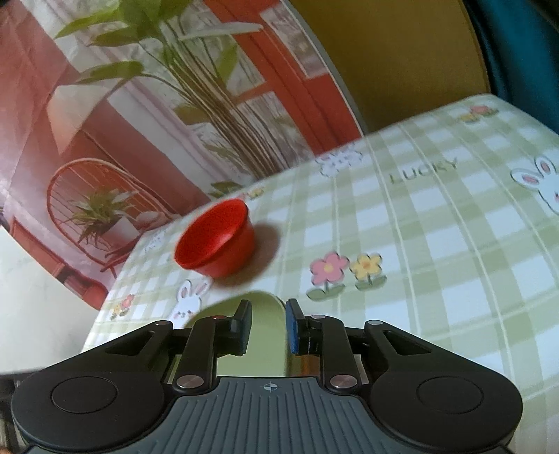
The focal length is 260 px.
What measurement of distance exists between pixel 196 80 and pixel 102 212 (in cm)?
48.3

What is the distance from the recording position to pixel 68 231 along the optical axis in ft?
2.276

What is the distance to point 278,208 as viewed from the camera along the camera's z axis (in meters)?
0.388

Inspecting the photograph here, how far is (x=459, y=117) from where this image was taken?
28.4 cm

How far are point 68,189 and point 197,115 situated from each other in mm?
453

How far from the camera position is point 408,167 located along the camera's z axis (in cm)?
28.5

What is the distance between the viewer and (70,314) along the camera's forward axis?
3.241 feet

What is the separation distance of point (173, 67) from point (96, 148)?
280mm

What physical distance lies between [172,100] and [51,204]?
1.775 ft

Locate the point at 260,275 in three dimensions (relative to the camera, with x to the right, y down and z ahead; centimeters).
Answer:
(-0.8, 3.4, 31.1)

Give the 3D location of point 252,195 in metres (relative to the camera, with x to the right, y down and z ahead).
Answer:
(-0.027, -0.095, 0.473)

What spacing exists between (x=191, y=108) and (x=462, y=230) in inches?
19.10

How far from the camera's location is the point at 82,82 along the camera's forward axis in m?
0.366

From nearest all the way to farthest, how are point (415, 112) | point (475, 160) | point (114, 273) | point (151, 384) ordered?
point (151, 384), point (475, 160), point (415, 112), point (114, 273)

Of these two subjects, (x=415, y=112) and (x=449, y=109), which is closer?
(x=449, y=109)

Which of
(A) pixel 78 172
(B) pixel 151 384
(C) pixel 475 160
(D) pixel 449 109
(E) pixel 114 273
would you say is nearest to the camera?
(B) pixel 151 384

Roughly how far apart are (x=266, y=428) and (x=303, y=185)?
0.378 m

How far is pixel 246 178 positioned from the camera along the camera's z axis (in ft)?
1.888

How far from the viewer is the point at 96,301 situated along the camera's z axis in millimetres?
964

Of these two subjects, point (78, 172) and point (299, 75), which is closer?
point (299, 75)

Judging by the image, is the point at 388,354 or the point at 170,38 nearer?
the point at 388,354

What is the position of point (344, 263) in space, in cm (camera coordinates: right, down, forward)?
(7.6, 1.6, 25.2)

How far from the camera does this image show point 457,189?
0.721ft
